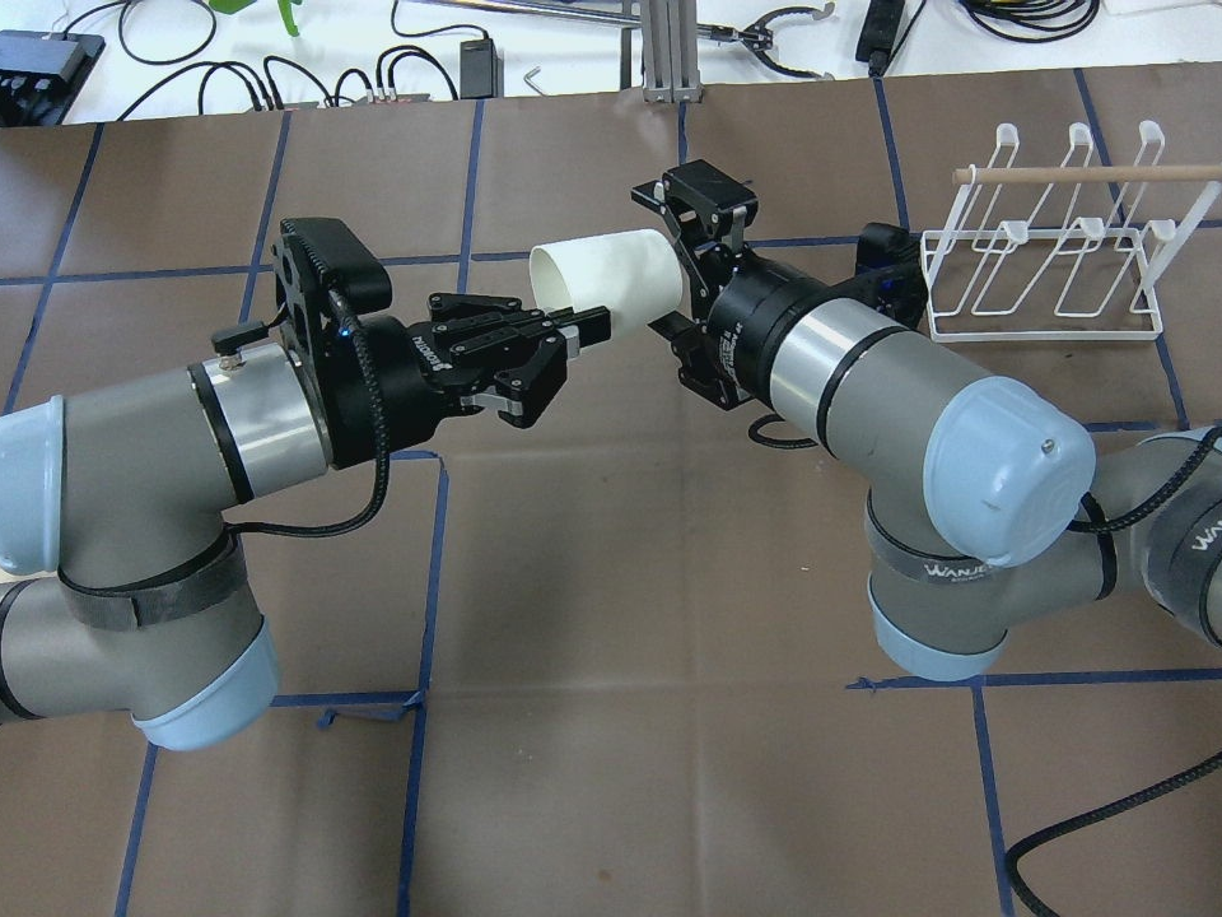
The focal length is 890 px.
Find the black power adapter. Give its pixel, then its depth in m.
(479, 63), 1.216 m
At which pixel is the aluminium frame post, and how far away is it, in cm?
(670, 69), 102.7 cm
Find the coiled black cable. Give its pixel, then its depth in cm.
(1021, 21), 120.8 cm
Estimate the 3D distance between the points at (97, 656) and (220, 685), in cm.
5.9
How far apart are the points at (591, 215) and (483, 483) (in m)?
0.34
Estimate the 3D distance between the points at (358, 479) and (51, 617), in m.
0.45
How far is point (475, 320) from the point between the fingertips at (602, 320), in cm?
8.2
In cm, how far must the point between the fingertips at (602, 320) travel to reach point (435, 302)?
10.3
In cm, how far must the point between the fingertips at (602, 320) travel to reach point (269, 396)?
20.7
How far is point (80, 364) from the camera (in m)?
0.97
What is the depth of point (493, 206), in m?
1.02
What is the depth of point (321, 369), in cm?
43.9
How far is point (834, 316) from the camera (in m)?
0.46
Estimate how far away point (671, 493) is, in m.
0.87
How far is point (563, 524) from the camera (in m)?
0.86
